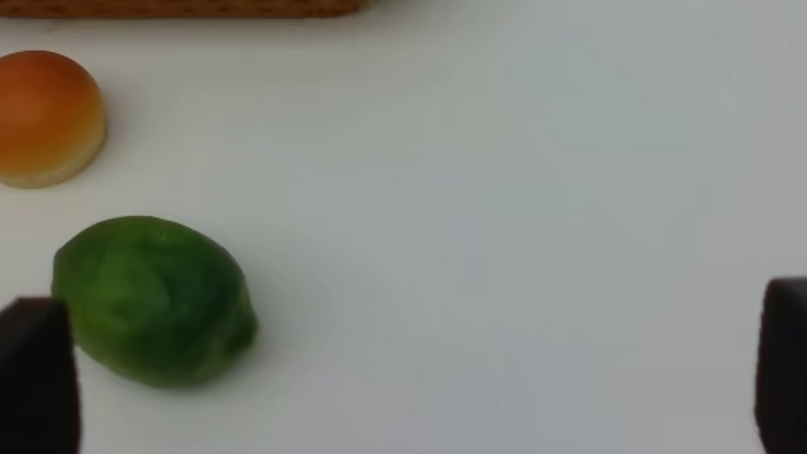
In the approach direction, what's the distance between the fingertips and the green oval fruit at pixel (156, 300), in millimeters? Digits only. 200
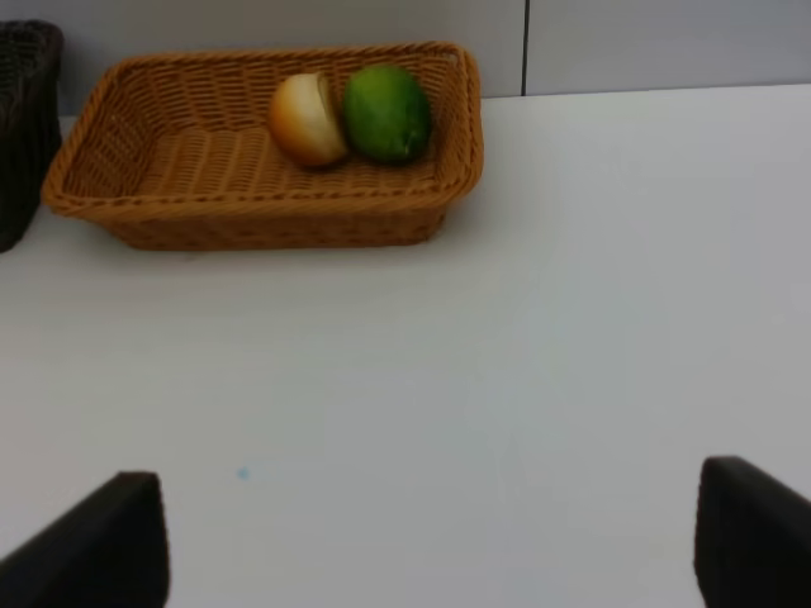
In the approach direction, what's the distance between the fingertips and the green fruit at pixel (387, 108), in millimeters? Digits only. 436
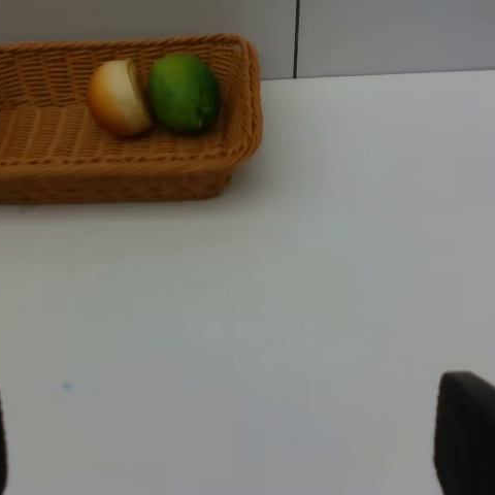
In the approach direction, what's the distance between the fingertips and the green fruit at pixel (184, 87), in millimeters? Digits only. 436
